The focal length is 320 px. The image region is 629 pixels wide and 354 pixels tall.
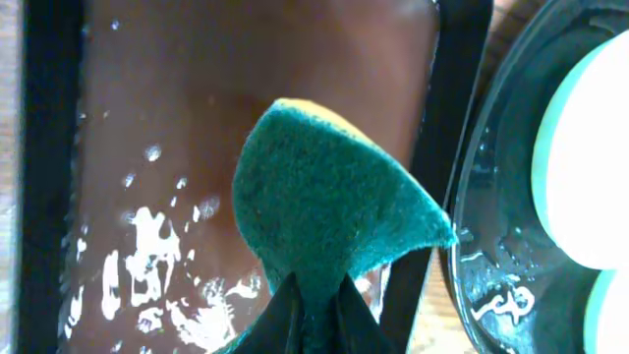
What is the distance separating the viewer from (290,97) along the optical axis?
172 mm

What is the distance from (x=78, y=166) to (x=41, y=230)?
32 millimetres

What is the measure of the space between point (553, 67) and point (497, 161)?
0.255 ft

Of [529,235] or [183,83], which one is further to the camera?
[529,235]

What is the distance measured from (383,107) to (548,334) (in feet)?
0.883

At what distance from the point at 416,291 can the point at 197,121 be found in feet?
0.504

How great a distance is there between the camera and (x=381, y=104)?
0.618 feet

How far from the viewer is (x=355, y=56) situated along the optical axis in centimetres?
17.8

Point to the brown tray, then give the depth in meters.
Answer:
[197, 98], 0.158 meters

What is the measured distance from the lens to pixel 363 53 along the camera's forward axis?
0.179m

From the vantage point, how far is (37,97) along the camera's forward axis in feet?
0.375

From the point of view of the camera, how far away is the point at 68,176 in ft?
0.471

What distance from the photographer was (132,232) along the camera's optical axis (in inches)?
6.31

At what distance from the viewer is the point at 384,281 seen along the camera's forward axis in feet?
0.690

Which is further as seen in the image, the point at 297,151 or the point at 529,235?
the point at 529,235

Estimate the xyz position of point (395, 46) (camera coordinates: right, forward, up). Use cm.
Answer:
(4.5, 18.4, 7.5)

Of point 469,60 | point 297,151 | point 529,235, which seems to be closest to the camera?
point 297,151

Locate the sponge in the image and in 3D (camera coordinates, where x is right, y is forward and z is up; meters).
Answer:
(324,206), at (0.002, 0.088, -0.008)

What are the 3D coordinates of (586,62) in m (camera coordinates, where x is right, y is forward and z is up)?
(0.193, 0.226, 0.082)
